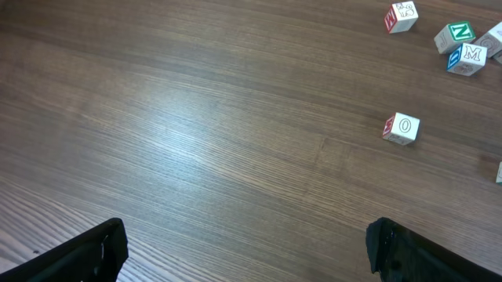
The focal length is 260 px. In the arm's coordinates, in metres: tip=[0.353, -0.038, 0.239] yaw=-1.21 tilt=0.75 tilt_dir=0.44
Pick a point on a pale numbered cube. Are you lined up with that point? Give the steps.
Pale numbered cube: at (467, 57)
Spot straight below the gripper: (264, 222)
Gap right in the picture ~ 0.279 m
Gap up in the picture ~ 0.215 m
Picture right, in the arm's axes = (cos(yaw), sin(yaw)) = (cos(-1.21), sin(-1.21)) = (0.353, -0.936)
Picture up, in the arm's axes = (-sin(yaw), cos(yaw)) = (0.936, 0.353)
Move = gap right * picture right + gap up * picture up = 0.279 * (0.353, -0.936) + 0.215 * (0.936, 0.353) = (0.300, -0.185) m
New position = tip + move = (0.353, -0.038) + (0.300, -0.185) = (0.653, -0.223) m
Distance to move = sqrt(0.300**2 + (-0.185)**2) = 0.352 m
Lined up (within 0.02 m)? 0.352 >= 0.02, so no
